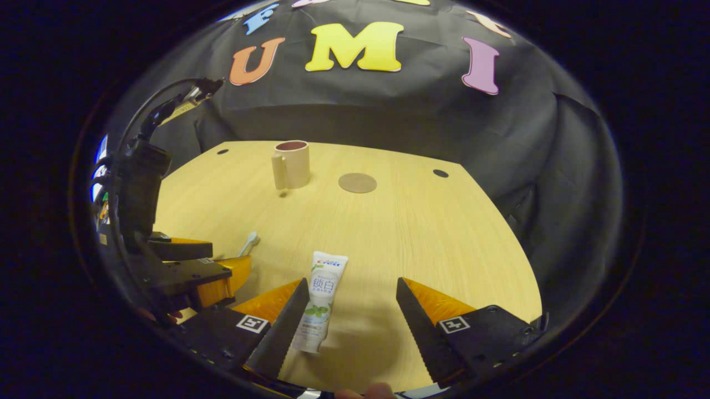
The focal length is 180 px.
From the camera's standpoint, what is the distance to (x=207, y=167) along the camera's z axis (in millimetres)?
429

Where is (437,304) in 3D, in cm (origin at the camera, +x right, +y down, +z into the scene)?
(5.6, 7.8, 9.5)

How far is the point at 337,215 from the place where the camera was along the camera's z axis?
31.8cm

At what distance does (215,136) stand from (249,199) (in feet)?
2.43

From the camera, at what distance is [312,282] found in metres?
0.18

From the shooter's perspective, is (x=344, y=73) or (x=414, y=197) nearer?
(x=414, y=197)

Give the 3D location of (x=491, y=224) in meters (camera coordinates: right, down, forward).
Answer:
(0.325, 0.055, 0.334)

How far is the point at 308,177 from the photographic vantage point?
0.39 meters

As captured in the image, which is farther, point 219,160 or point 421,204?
point 219,160

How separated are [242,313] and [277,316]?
2.3cm

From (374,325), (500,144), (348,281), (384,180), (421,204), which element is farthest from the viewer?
(500,144)

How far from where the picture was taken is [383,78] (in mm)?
449

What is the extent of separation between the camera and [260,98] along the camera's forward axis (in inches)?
20.87

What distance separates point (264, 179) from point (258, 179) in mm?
19

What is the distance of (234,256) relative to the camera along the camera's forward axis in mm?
214

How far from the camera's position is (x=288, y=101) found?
0.54 m

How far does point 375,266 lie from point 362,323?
0.310 feet

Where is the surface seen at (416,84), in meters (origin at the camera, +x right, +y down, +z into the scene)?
(0.202, -0.456, 0.437)

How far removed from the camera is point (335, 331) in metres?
0.15

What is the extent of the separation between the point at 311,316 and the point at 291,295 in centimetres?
5.9

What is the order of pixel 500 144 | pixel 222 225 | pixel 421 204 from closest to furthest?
pixel 222 225 < pixel 421 204 < pixel 500 144

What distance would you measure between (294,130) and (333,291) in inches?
25.94
